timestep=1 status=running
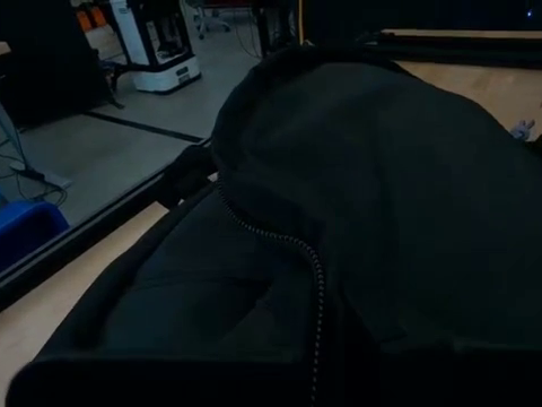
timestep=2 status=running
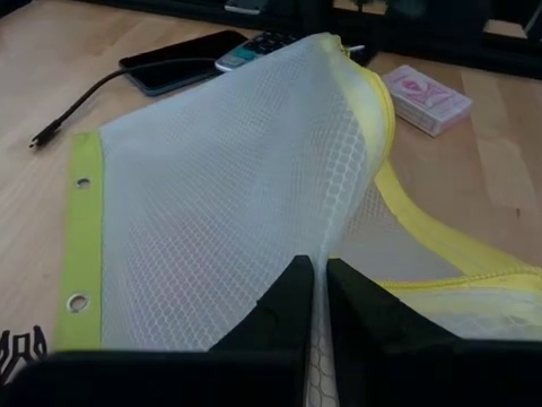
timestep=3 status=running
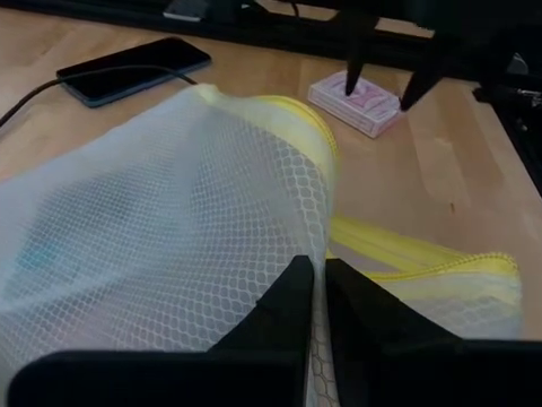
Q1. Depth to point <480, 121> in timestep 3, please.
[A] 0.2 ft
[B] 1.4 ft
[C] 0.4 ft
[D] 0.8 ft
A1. B

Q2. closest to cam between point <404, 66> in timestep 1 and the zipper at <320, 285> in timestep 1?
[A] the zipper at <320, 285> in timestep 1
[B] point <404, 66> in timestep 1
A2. A

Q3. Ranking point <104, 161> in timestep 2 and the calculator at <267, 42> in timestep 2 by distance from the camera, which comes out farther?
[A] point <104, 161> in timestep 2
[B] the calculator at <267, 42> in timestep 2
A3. B

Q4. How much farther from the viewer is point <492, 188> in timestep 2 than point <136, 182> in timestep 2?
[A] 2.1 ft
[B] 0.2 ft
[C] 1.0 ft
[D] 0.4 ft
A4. B

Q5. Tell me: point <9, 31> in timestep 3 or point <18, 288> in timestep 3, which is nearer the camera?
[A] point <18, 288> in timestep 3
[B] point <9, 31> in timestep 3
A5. A

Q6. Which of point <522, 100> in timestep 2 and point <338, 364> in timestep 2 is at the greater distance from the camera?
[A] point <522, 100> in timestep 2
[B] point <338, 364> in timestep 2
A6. A

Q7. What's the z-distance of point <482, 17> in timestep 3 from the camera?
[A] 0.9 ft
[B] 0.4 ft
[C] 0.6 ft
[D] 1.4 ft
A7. C

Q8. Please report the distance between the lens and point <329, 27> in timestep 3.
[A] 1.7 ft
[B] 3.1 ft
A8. A

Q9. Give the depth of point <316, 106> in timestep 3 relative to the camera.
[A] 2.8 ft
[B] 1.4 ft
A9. B

